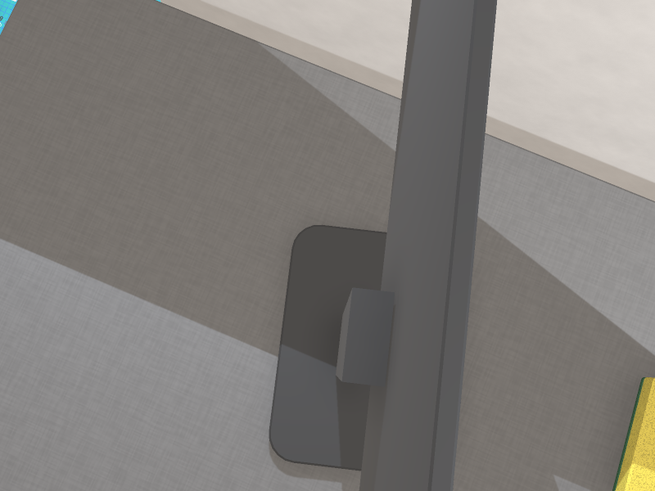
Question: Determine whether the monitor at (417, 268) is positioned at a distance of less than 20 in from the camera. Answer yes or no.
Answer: Yes

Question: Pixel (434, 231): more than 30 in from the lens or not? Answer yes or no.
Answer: No

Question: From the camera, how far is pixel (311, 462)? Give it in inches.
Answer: Approximately 28.0 in

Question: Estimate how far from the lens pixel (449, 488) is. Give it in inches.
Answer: Approximately 9.9 in

